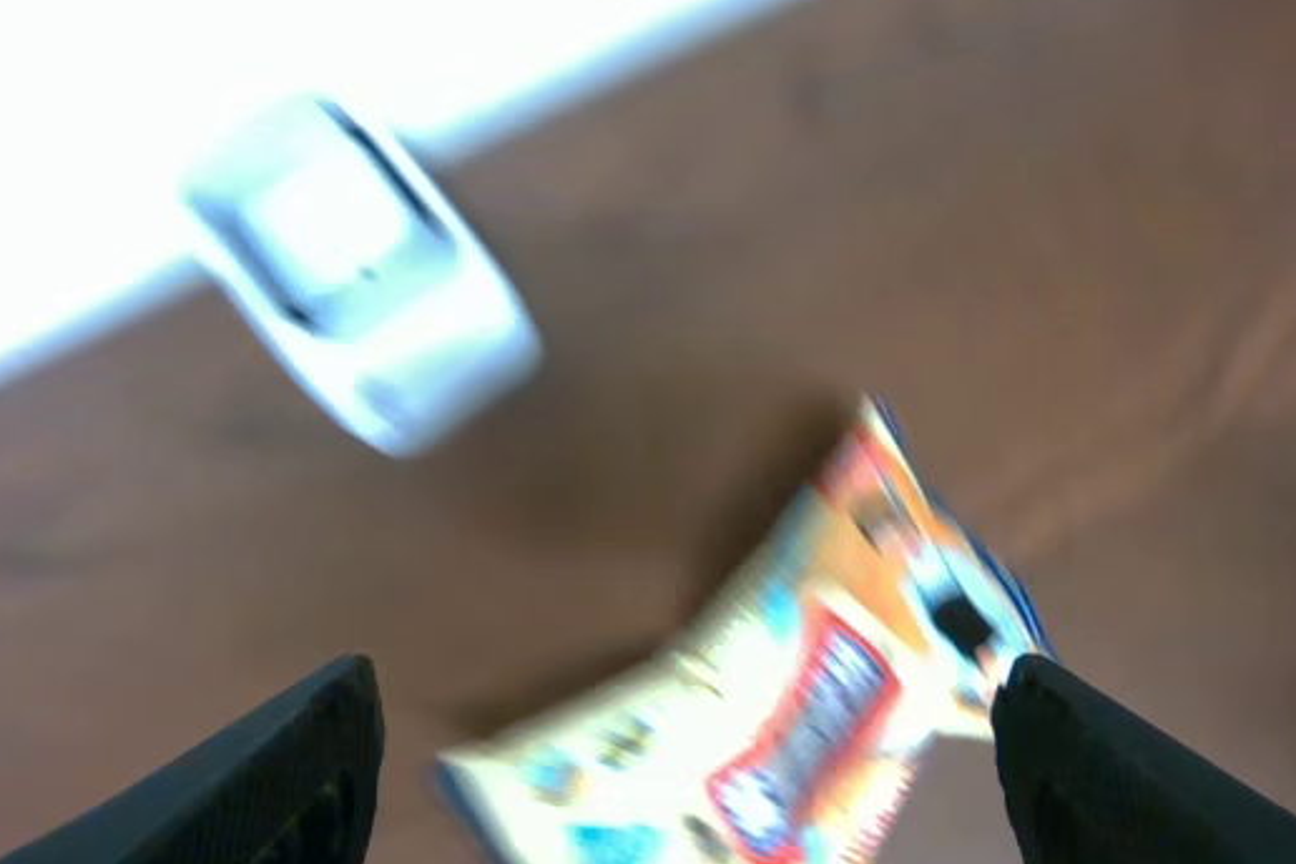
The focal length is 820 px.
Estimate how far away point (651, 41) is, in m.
0.47
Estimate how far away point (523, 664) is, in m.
0.33
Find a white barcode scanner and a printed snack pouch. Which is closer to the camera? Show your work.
White barcode scanner: at (342, 252), depth ~ 33.0 cm
Printed snack pouch: at (739, 754), depth ~ 27.1 cm
Compare the depths: 27.1 < 33.0
Answer: printed snack pouch
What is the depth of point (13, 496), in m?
0.37
